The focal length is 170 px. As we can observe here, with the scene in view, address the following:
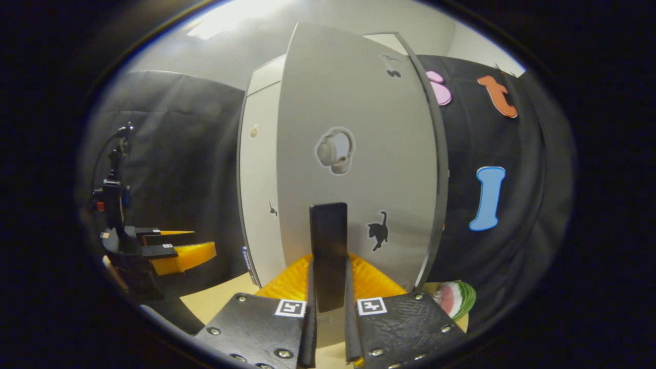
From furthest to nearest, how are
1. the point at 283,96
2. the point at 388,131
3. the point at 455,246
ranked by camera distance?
the point at 455,246
the point at 388,131
the point at 283,96

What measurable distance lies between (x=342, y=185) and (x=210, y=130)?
0.69m

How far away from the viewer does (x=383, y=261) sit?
0.560ft

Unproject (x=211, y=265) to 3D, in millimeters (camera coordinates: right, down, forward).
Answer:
(-495, 370, 489)

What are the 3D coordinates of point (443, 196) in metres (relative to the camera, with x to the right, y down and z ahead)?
(0.152, 0.011, 0.179)

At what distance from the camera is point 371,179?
0.16 meters

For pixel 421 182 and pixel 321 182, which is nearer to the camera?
pixel 321 182

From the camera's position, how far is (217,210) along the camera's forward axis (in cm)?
53.4

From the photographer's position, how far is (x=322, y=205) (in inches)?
4.98

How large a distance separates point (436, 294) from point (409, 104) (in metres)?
0.67

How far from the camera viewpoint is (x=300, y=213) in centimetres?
13.9

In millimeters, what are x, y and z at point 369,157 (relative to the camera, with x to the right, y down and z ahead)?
(40, -35, 155)

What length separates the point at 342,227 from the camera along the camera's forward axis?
13.2 cm

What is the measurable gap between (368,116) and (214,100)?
2.550 ft

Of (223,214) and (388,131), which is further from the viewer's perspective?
(223,214)

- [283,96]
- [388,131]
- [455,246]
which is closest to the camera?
[283,96]

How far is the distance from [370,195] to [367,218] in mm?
27

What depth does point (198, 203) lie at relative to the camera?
48.0 cm

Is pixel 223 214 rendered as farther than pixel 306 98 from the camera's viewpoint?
Yes

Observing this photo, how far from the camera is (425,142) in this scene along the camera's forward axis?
17.0 centimetres

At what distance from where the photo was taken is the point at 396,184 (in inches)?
6.51

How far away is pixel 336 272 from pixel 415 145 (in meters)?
0.17

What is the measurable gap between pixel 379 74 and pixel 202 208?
27.24 inches
